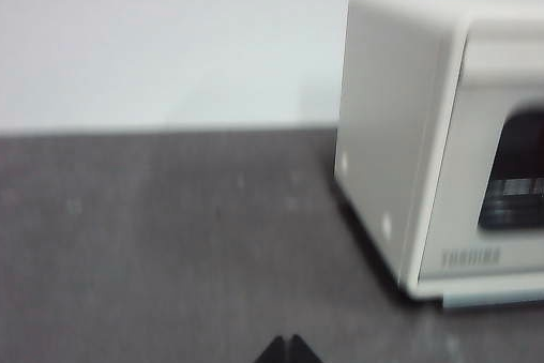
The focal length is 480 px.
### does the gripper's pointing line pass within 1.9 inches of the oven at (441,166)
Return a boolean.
false

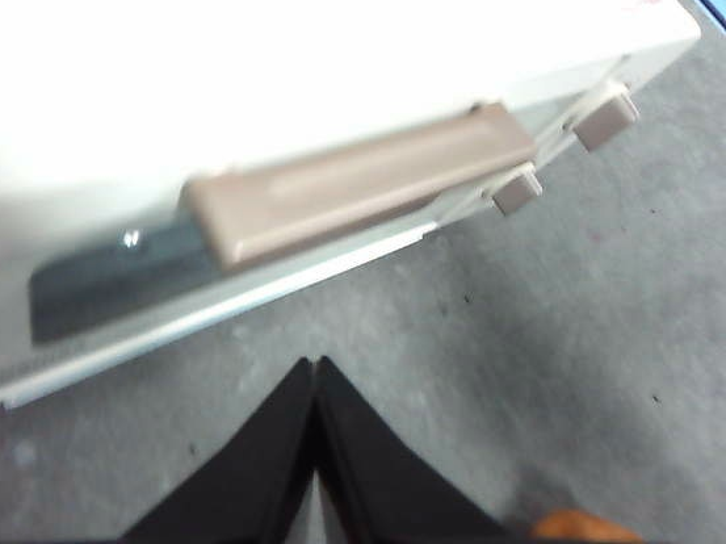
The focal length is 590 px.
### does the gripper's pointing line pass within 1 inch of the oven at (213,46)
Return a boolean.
false

